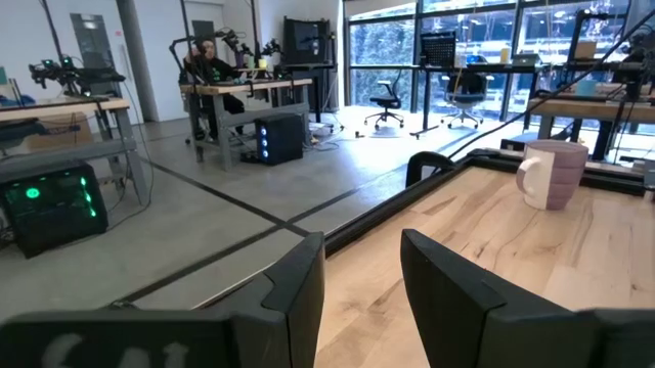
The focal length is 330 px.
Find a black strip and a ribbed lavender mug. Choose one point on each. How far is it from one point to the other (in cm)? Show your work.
Black strip: pixel (148, 289), depth ≈ 166.4 cm
Ribbed lavender mug: pixel (551, 169), depth ≈ 51.2 cm
Difference across the image ≈ 137.5 cm
Depth difference = 166.4 - 51.2 = 115.2 cm
Straight-line distance = √(difference across the image² + depth difference²) = √(137.5² + 115.2²) = 179.4 cm
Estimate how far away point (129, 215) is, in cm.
247.0
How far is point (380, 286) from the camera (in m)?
0.379
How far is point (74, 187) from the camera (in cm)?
214.3
